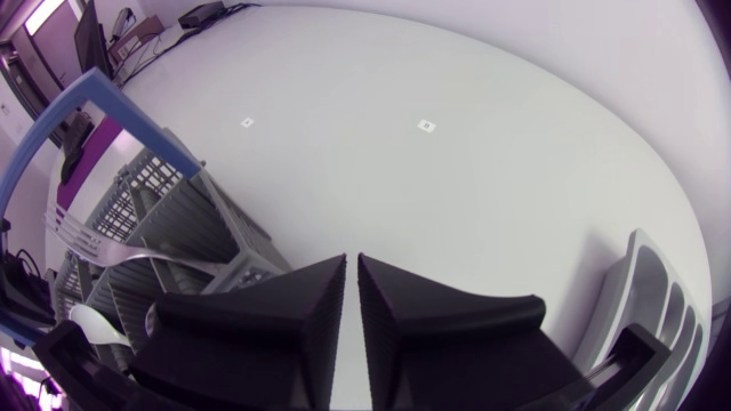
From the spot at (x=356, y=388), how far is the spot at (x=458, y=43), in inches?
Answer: 19 inches
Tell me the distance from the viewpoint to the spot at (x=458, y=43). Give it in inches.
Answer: 15 inches
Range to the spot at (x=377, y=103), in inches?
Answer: 12 inches
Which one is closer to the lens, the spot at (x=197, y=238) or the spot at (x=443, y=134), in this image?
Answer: the spot at (x=197, y=238)
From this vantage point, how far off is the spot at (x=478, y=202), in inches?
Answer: 9 inches
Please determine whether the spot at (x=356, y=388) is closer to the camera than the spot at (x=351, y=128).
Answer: yes
